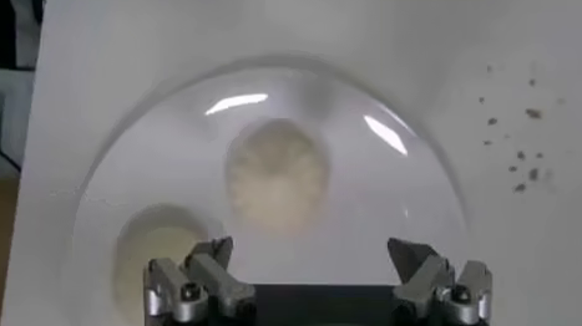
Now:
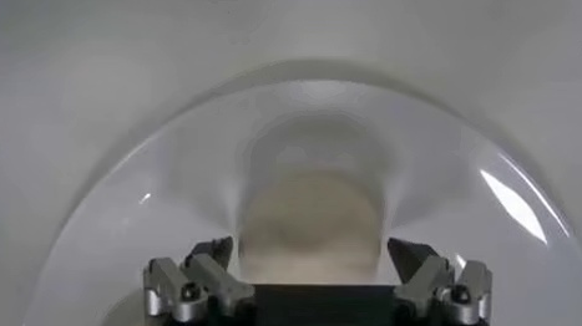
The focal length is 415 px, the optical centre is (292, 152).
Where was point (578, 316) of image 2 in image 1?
[453, 246]
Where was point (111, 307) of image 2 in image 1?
[131, 219]
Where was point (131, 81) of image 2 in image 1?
[152, 59]
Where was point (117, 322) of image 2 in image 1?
[135, 230]
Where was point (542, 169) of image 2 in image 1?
[443, 147]
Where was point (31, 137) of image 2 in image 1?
[74, 94]
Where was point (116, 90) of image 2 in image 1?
[141, 64]
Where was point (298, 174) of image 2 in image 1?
[271, 136]
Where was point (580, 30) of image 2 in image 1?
[480, 51]
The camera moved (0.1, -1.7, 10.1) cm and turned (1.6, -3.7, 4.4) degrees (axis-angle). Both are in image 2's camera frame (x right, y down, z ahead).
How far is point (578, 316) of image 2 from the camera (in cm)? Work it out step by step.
Same point in image 1: (453, 246)
Lens distortion: small
Without the rotation = (453, 246) rotated by (-1.6, 3.7, -4.4) degrees = (493, 247)
Shift in x = 493 - 578 = -85 px
Pixels from centre = 493 - 292 = 201 px
Depth = (focal length * move right - pixels from centre * move ahead) / shift = (415 * 0.1 - 201 * 10.1) / (-85) = (41.5 - 2030.1) / (-85) = -1988.6 / (-85) = 23.4 cm
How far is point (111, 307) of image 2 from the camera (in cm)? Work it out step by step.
Same point in image 1: (131, 219)
Lens distortion: small
Without the rotation = (131, 219) rotated by (-1.6, 3.7, -4.4) degrees = (166, 240)
Shift in y = 240 - 307 = -67 px
Pixels from centre = 240 - 152 = 88 px
Depth = (focal length * move down - pixels from centre * move ahead) / shift = (415 * (-1.7) - 88 * 10.1) / (-67) = (-705.5 - 888.8) / (-67) = -1594.3 / (-67) = 23.8 cm
